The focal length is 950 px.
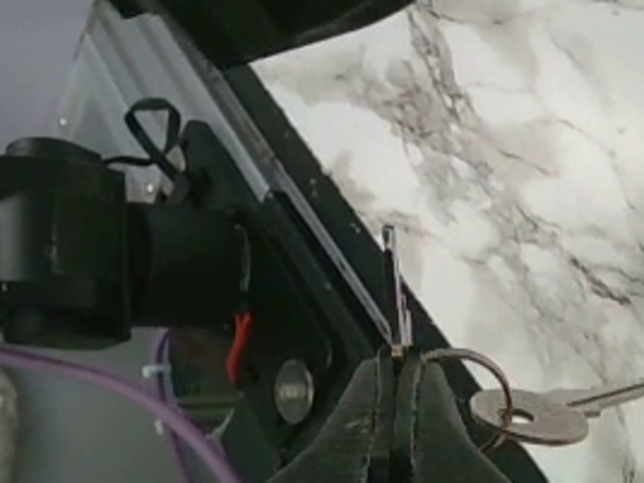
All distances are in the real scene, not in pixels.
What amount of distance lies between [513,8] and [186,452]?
0.32 meters

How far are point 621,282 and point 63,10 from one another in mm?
513

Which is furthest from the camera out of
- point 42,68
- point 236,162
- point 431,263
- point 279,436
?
point 42,68

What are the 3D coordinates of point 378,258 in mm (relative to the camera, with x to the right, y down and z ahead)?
(26, 8, 424)

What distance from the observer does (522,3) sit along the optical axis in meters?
0.36

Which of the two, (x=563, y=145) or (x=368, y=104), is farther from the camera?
(x=368, y=104)

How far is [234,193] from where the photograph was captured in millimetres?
515

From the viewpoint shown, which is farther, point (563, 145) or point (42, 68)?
point (42, 68)

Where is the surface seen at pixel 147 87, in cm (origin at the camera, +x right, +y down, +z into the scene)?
(-11.0, -9.9, 62.9)

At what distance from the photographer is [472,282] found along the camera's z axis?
1.215 feet

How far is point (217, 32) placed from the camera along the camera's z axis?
0.344 ft

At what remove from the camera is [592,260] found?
32.2cm

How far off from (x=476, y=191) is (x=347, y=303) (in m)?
0.10

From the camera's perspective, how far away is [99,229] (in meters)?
0.43

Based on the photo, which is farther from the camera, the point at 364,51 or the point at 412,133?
the point at 364,51

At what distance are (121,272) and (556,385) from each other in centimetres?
20.6

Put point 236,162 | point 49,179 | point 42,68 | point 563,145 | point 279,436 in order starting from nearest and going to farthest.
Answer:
point 563,145 < point 49,179 < point 279,436 < point 236,162 < point 42,68

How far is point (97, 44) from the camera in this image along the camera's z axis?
2.306 feet

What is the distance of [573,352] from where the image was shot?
32.6cm

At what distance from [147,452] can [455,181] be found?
0.30 meters

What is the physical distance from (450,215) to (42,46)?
1.415 ft

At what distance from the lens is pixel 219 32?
0.10m

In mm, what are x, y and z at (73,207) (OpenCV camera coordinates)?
(-105, -14, 420)
